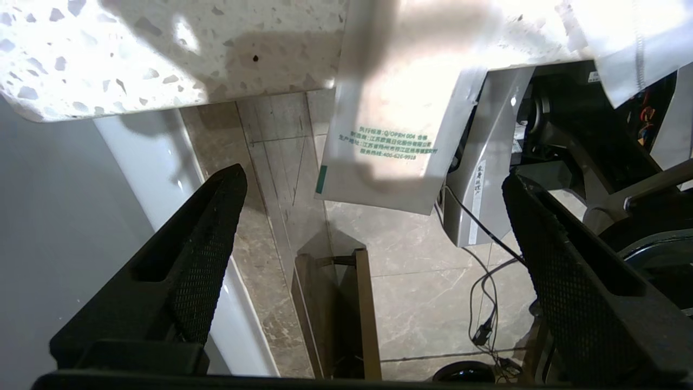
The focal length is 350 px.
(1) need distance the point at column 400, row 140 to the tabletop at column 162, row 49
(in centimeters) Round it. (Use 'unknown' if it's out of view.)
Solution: 7 cm
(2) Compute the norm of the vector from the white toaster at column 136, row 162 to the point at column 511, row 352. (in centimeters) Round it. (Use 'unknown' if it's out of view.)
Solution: unknown
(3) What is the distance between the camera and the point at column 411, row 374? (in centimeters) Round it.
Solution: 158 cm
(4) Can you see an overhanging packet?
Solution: yes
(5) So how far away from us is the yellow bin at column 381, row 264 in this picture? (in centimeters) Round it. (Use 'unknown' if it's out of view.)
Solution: unknown
